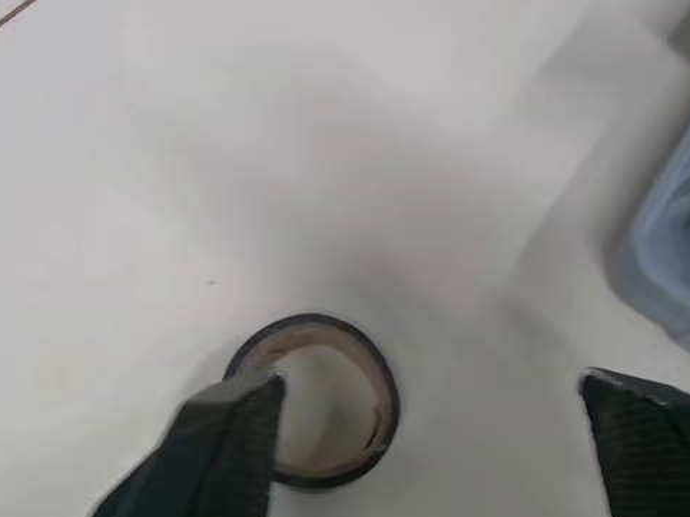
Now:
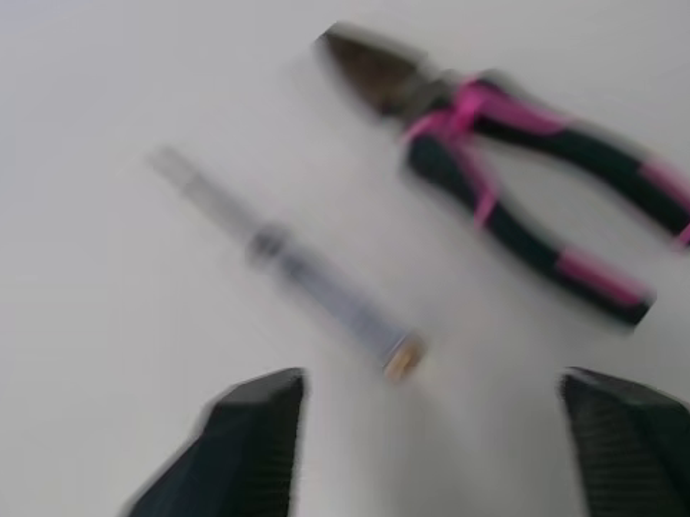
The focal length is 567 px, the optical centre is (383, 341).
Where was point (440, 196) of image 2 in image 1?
out of view
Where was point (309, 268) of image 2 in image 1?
out of view
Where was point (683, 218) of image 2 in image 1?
out of view
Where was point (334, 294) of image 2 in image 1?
out of view
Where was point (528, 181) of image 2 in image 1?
out of view
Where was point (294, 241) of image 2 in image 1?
out of view
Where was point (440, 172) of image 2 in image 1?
out of view
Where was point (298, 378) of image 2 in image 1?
on the gripper
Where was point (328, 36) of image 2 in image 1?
out of view
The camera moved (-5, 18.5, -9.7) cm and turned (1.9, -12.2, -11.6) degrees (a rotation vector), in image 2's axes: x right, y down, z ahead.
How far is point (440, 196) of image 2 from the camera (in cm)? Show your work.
Match in image 1: out of view, so can't triangulate
Depth by eye ≈ 19.5 cm
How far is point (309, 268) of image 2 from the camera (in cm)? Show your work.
Match in image 1: out of view, so can't triangulate
Depth by eye ≈ 18.7 cm
